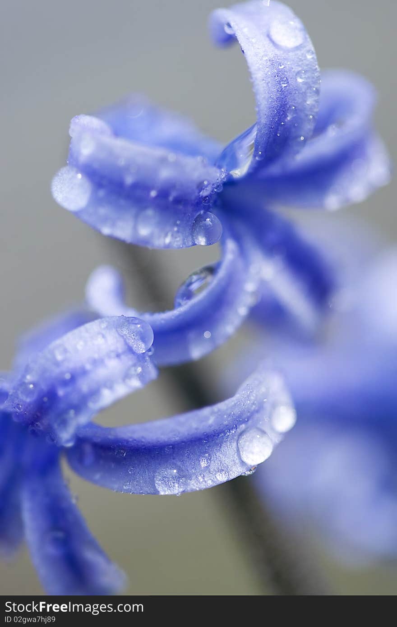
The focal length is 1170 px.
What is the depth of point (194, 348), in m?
0.079
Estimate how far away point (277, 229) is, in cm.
9.1
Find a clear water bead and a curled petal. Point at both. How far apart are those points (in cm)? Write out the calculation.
Clear water bead: pixel (239, 154), depth ≈ 8.0 cm
Curled petal: pixel (189, 443), depth ≈ 7.5 cm
Gap across the image ≈ 1.9 cm
Depth gap = 8.0 - 7.5 = 0.5 cm
Distance = √(gap across the image² + depth gap²) = √(1.9² + 0.5²) = 2.0 cm
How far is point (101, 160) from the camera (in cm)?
7.3
